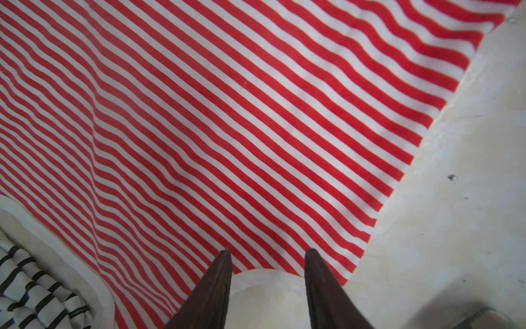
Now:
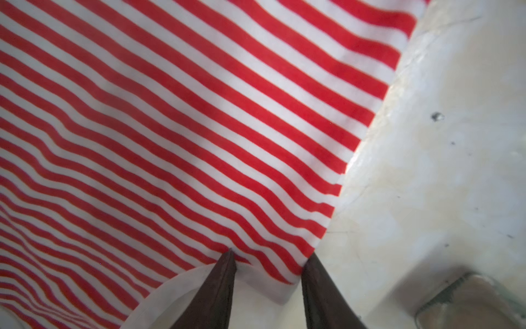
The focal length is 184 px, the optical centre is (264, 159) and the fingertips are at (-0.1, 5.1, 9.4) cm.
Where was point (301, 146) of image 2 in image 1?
[348, 188]
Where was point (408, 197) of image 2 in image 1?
[430, 235]
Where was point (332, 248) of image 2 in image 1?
[366, 269]
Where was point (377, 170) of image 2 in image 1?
[404, 211]
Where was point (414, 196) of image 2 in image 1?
[435, 235]
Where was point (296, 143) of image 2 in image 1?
[345, 186]
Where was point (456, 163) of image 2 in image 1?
[469, 213]
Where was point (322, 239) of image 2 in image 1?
[361, 260]
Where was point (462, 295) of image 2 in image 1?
[478, 326]
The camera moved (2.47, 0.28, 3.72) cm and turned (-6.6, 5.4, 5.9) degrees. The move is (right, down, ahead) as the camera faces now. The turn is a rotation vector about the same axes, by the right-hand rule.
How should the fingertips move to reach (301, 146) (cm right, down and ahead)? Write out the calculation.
Match in image 1: (348, 188)
Lens distortion: small
With the camera's turn undone = (348, 188) rotated by (6.6, -5.4, -5.9) degrees = (329, 158)
Parallax in x = 329 − 301 = 28 px
Pixels from centre = 329 − 264 = 65 px
Depth = (focal length × move right − pixels from centre × move ahead) / parallax = (184 × 2.47 − 65 × 3.72) / 28 = (454.48 − 241.8) / 28 = 212.68 / 28 = 7.6 cm
Right of the camera = (x − centre x) × depth / focal length = (301 − 264) × 7.6 / 184 = 1.5 cm
Down from the camera = (y − centre y) × depth / focal length = (146 − 159) × 7.6 / 184 = -0.5 cm
Offset = (right, down, depth) − fingertips = (1.5, -0.5, 7.6) − (-0.1, 5.1, 9.4) = (1.6, -5.6, -1.8) cm
Between the fingers? no
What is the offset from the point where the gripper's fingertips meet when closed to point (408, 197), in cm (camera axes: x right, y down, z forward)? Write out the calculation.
Match in image 1: (430, 235)
Lens distortion: small
With the camera's turn undone = (430, 235) rotated by (6.6, -5.4, -5.9) degrees = (401, 192)
Parallax in x = 401 − 408 = -7 px, too small to triangulate
Depth by eye ≈ 8.3 cm
Right of the camera = (x − centre x) × depth / focal length = (408 − 264) × 8.3 / 184 = 6.5 cm
Down from the camera = (y − centre y) × depth / focal length = (197 − 159) × 8.3 / 184 = 1.7 cm
Offset = (right, down, depth) − fingertips = (6.5, 1.7, 8.3) − (-0.1, 5.1, 9.4) = (6.6, -3.4, -1.1) cm
Between the fingers? no
